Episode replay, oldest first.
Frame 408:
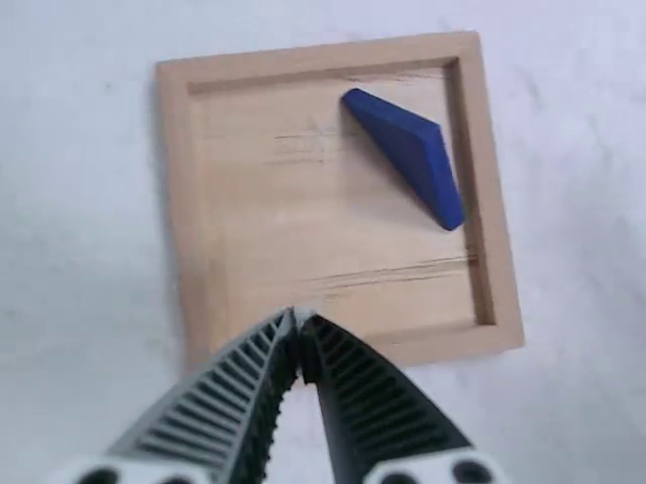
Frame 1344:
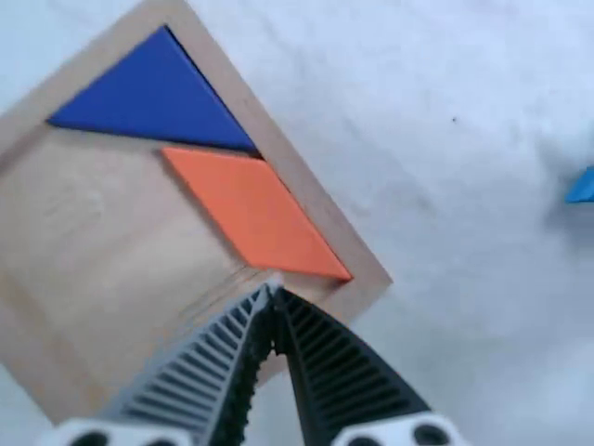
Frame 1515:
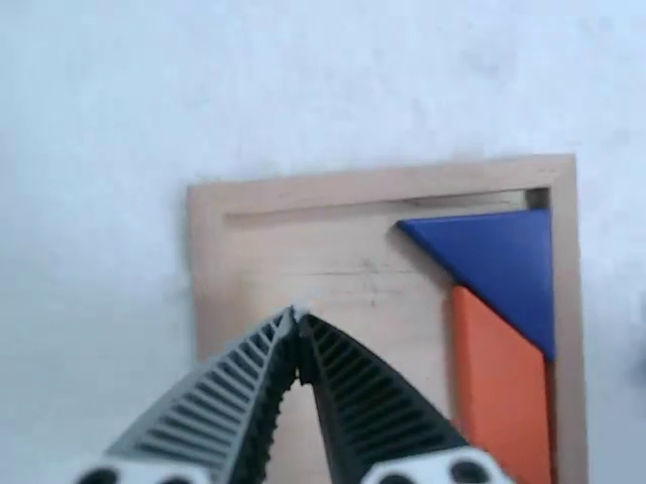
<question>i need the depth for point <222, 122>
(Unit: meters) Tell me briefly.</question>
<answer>Around 0.140 meters.</answer>
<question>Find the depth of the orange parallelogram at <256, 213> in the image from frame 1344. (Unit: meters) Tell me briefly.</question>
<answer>I'd estimate 0.143 meters.</answer>
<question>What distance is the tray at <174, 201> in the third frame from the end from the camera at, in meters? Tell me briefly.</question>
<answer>Its depth is about 0.165 meters.</answer>
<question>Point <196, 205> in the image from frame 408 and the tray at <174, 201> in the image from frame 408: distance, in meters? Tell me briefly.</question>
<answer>About 0.008 meters, straight-line.</answer>
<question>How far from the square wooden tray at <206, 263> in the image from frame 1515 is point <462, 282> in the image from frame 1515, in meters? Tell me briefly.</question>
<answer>They're about 0.081 meters apart.</answer>
